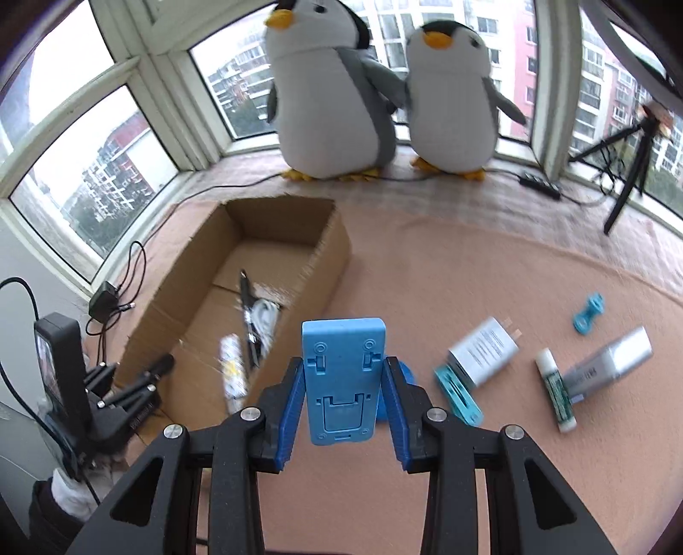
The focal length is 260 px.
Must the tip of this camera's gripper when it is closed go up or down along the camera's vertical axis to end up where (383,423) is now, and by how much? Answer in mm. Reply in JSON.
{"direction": "down", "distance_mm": 61}

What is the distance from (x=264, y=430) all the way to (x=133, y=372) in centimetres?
25.1

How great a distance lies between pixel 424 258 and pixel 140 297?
42.7 centimetres

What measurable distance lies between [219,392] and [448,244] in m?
0.273

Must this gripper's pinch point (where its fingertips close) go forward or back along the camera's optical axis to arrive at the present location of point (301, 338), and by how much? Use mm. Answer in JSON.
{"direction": "forward", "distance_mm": 75}

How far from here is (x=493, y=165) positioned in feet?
1.034

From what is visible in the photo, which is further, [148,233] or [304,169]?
[148,233]

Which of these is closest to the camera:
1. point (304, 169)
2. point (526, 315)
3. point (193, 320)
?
point (526, 315)

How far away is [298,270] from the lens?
274 mm

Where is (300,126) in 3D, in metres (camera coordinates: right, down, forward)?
(-0.057, -0.227, 0.296)

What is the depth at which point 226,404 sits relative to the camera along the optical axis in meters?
0.211

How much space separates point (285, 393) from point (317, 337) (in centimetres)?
2.8

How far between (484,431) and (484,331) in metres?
0.129

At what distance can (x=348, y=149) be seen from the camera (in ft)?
1.021

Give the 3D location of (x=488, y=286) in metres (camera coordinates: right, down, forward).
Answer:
(0.137, -0.009, 0.222)

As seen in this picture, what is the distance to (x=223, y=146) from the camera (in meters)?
0.521

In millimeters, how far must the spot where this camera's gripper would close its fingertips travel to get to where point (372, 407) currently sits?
24

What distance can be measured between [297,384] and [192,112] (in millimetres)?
643

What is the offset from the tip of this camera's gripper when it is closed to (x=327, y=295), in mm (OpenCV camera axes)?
(-15, -37, 108)

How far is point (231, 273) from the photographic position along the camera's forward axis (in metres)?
0.298

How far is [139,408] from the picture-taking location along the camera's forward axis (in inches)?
6.23

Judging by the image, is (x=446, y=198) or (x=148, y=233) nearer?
(x=446, y=198)

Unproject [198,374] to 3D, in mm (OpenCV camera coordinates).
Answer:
(-150, 81, 235)

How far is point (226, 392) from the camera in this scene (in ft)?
0.660

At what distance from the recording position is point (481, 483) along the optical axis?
0.139 meters

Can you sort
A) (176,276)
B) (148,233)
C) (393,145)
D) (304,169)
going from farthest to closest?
(148,233) → (304,169) → (393,145) → (176,276)

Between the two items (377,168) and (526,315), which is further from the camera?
(377,168)
